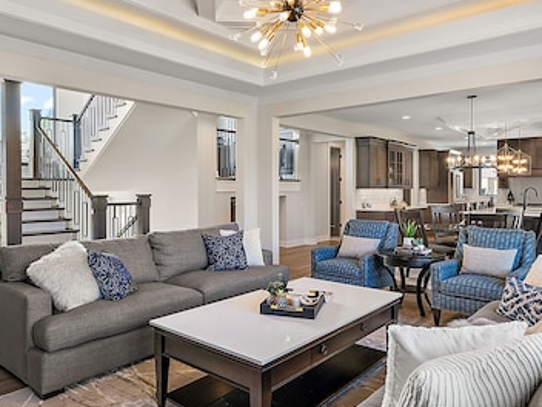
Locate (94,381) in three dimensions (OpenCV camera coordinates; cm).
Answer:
(-121, 121, 302)

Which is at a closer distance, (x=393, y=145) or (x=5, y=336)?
(x=5, y=336)

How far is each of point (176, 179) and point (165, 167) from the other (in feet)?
1.30

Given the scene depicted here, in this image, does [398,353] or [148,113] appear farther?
[148,113]

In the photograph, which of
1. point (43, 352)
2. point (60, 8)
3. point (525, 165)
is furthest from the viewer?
point (525, 165)

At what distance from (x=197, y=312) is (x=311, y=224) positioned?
800 centimetres

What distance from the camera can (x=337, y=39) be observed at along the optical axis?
5152 millimetres

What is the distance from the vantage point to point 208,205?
7506 mm

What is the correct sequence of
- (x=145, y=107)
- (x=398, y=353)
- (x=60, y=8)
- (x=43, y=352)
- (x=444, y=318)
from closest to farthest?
(x=398, y=353), (x=43, y=352), (x=60, y=8), (x=444, y=318), (x=145, y=107)

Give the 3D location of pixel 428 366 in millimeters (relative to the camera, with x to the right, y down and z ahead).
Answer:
(419, 435, 1258)

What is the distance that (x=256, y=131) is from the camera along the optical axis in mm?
7026

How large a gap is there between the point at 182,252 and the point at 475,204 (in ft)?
30.1

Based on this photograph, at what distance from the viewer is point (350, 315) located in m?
2.93

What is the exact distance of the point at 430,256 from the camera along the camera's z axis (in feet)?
15.7

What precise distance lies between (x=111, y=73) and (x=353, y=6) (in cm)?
272

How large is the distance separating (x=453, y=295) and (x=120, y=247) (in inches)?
117

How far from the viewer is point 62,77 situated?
4.49m

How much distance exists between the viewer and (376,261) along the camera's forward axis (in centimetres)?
500

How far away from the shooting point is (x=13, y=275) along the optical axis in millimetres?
3162

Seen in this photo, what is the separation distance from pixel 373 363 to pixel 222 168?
6.22 m

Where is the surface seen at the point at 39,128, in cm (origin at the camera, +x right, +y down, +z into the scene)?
(-392, -126, 724)

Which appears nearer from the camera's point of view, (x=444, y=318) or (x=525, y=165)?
(x=444, y=318)

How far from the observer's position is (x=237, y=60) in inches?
221
